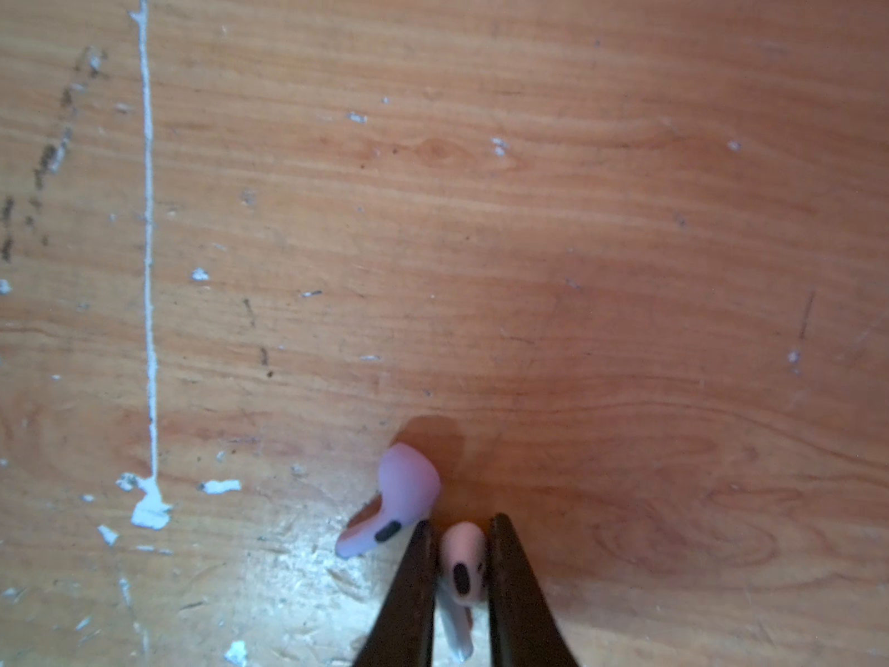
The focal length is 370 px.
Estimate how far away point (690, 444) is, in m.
0.096
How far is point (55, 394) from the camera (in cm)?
10.2
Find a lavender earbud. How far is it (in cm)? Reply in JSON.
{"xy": [407, 473], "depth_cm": 8.8}
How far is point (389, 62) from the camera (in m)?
0.095
